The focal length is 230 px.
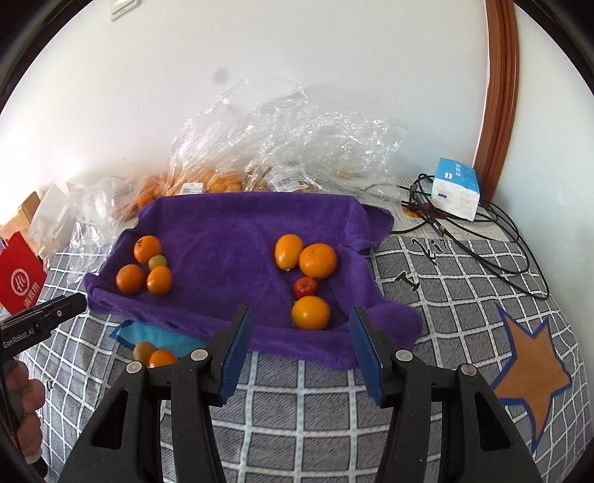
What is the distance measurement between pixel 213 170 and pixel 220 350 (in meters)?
0.379

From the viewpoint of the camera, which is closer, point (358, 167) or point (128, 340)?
point (128, 340)

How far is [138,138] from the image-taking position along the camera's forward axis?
37.8 centimetres

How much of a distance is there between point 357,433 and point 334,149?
0.386 m

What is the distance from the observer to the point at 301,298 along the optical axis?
0.661 ft

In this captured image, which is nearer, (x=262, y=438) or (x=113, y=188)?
(x=262, y=438)

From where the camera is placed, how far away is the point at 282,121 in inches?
13.92

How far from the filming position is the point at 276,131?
1.187 ft

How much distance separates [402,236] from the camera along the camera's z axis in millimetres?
287

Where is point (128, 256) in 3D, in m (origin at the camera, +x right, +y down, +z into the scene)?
(-0.251, 0.005, 0.263)

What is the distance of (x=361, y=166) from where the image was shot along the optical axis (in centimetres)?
36.8

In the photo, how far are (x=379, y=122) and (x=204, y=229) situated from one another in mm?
303

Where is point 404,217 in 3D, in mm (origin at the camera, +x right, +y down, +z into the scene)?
(162, -56, 330)

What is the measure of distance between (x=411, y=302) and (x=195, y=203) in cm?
33.2

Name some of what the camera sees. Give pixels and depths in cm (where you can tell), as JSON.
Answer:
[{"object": "grey checked cloth", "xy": [319, 394], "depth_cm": 16.4}, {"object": "red bag", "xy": [20, 277]}, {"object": "purple towel", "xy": [230, 230], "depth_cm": 31.1}, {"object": "blue-and-white tissue pack", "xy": [457, 190], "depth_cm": 30.2}]

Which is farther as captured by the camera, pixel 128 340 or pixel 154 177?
pixel 154 177

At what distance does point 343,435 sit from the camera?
0.136 m

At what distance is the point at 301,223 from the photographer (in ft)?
1.028
